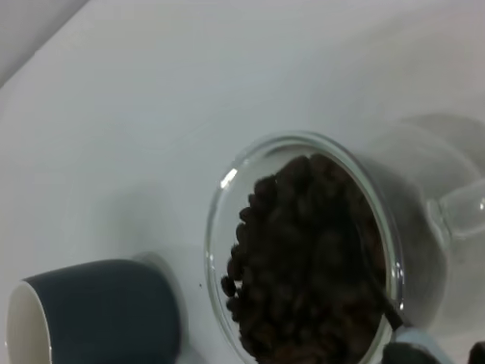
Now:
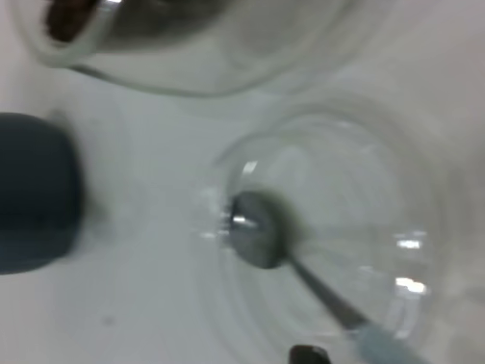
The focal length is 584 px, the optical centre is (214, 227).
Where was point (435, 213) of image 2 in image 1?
out of view
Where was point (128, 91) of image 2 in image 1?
hidden
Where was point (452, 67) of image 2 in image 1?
out of view
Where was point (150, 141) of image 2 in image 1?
hidden
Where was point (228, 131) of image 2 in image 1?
hidden
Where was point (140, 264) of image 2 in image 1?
out of view
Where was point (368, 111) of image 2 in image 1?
out of view
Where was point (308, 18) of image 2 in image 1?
[440, 313]
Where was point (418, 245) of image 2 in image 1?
out of view
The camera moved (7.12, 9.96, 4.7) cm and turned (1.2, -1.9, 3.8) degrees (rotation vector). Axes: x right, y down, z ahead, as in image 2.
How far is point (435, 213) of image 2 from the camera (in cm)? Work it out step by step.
In image 1: out of view, so can't triangulate
Depth: about 15.7 cm
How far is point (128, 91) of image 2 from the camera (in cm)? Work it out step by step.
In image 1: hidden, so can't triangulate
Depth: about 28.5 cm
